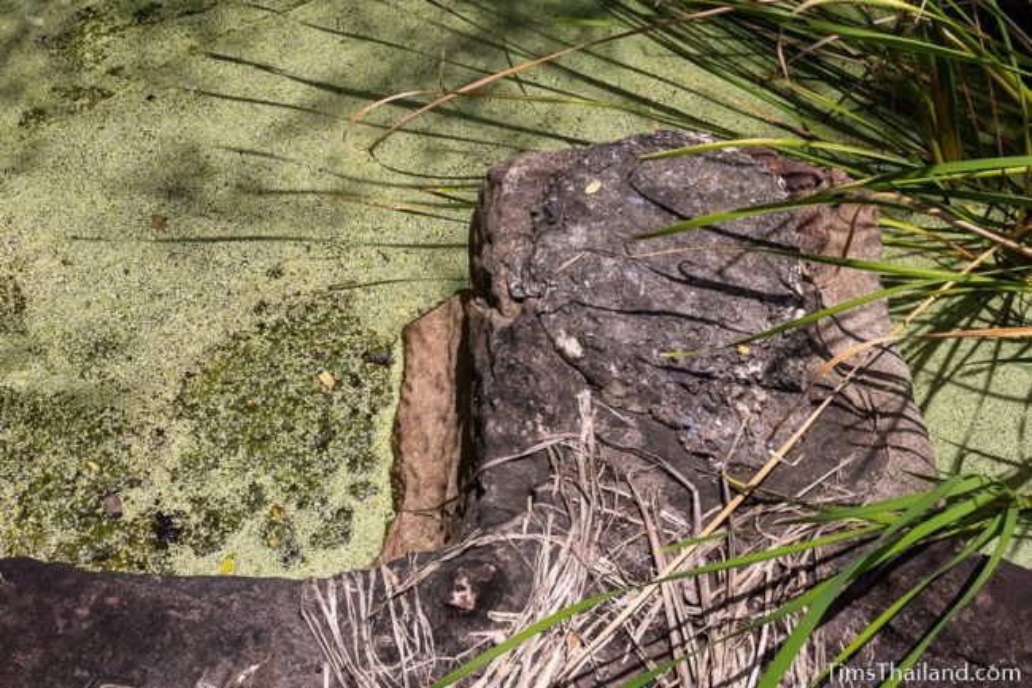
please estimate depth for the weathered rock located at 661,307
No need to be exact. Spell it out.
five feet
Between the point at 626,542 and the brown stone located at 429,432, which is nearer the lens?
the point at 626,542
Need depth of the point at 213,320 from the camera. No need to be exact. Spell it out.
six feet
